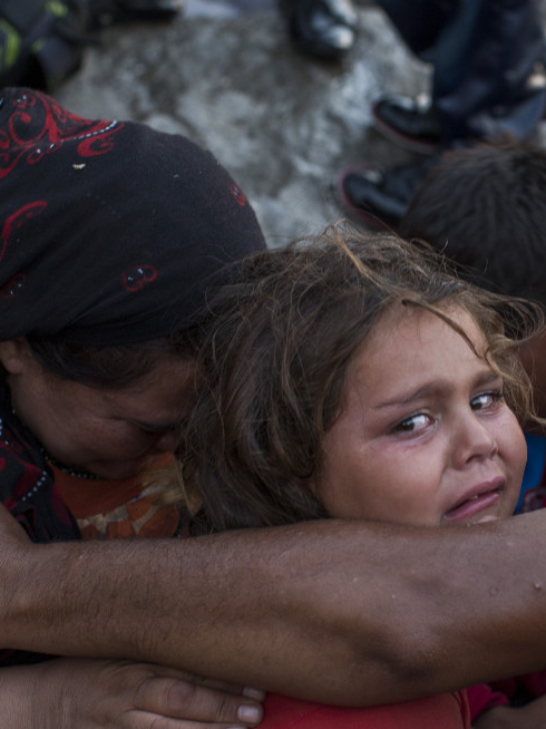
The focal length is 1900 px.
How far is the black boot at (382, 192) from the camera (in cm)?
229.0
